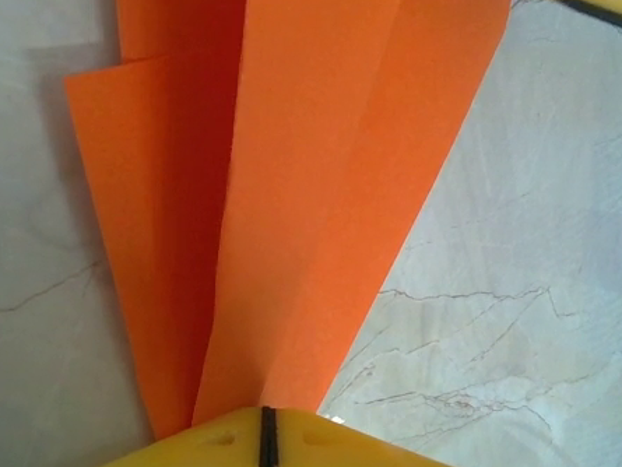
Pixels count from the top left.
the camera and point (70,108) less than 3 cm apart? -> no
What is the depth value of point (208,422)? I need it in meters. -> I'd say 0.082 m.
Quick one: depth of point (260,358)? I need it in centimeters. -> The camera is 9.0 cm from point (260,358).
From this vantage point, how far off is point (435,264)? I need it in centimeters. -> I'd say 12.5 cm.
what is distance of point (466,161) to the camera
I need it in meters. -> About 0.126 m from the camera.
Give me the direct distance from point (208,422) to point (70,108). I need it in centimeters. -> It comes to 5.0 cm.
